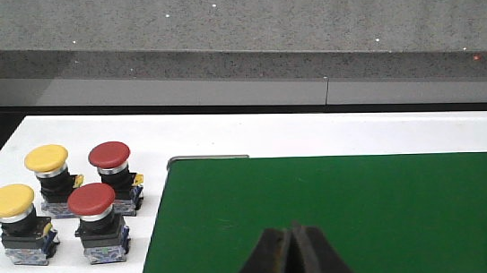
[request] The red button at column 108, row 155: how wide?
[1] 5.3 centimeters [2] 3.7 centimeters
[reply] [2] 3.7 centimeters
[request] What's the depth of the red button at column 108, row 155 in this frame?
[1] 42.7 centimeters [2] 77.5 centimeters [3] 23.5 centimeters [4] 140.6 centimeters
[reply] [1] 42.7 centimeters
